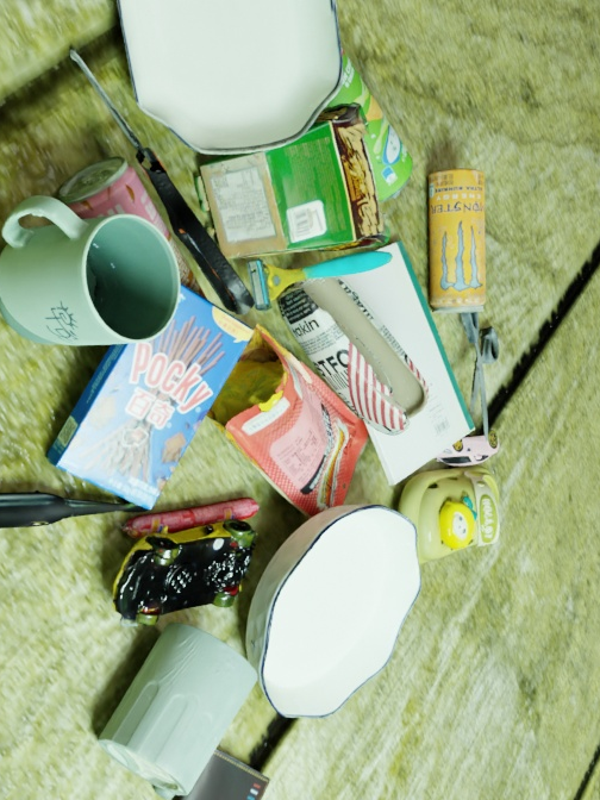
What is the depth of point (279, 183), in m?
0.837
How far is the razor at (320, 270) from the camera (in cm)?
92.1
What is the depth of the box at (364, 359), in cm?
97.4
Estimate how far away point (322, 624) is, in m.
0.947
